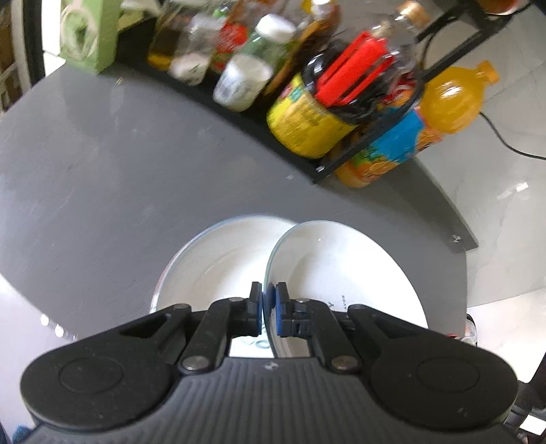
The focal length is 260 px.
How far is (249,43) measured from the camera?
23.8cm

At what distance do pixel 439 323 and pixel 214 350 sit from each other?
0.55 metres

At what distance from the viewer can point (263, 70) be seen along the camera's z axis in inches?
10.62

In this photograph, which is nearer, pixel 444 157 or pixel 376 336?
pixel 376 336

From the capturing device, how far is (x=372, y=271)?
20.8 centimetres

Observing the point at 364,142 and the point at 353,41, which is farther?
the point at 364,142

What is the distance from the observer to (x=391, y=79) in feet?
0.72

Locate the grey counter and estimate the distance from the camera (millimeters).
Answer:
(102,178), 216 millimeters

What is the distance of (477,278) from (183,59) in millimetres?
1096

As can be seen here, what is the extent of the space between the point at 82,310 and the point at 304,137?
30.0 cm

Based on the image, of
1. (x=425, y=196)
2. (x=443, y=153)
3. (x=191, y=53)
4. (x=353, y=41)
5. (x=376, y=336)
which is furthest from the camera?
(x=425, y=196)

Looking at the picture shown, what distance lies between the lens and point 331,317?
8.7cm

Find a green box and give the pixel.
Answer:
[92,34]

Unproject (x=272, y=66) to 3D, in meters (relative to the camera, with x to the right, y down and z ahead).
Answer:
(0.006, -0.197, 0.267)

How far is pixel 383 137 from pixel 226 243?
0.23 meters

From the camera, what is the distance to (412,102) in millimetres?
203

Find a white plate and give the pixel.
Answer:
(341, 273)

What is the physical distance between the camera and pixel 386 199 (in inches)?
16.98

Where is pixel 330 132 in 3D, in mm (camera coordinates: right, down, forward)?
(73, -110, 275)

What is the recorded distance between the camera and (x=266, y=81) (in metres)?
0.28

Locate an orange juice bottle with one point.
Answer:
[444, 109]
